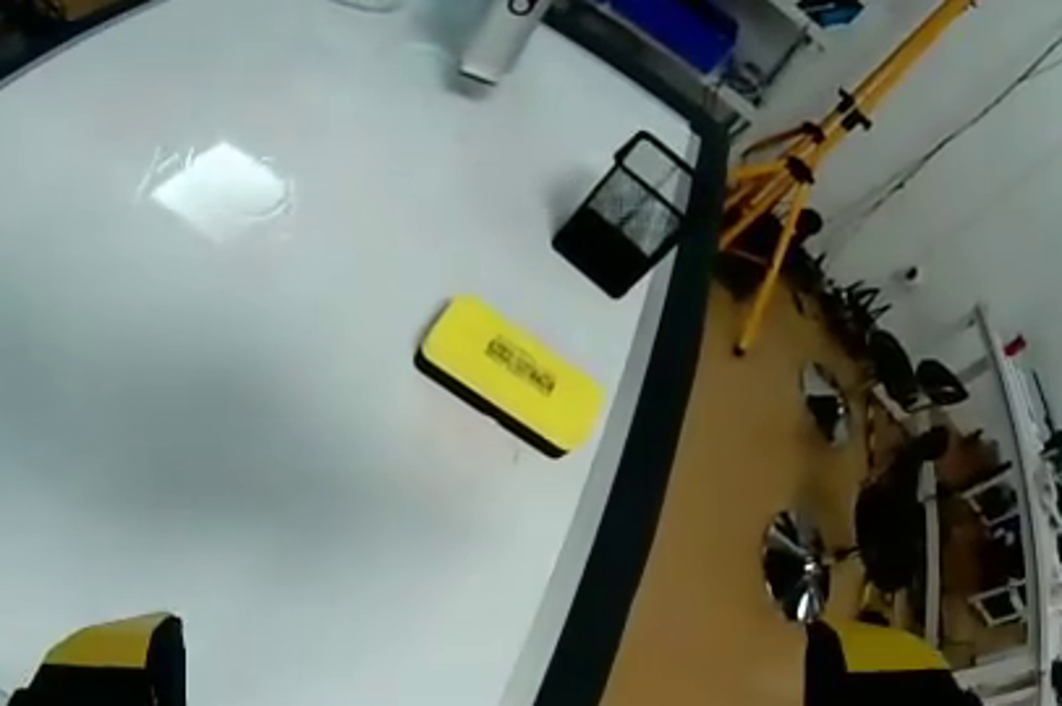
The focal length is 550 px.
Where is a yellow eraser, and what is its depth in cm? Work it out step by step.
Position in the image: (490, 362)
Edge pixels: (433, 324), (592, 430)
Size in the image = √((592 − 433)² + (430 − 324)²) = 191 px
Real size ≈ 11.2 cm
Depth = focal length × real size / size in the image = 550 × 11.2 / 191 = 32.3 cm
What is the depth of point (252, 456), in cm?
25.7
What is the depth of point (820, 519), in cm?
164.5
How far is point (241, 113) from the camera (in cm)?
35.4
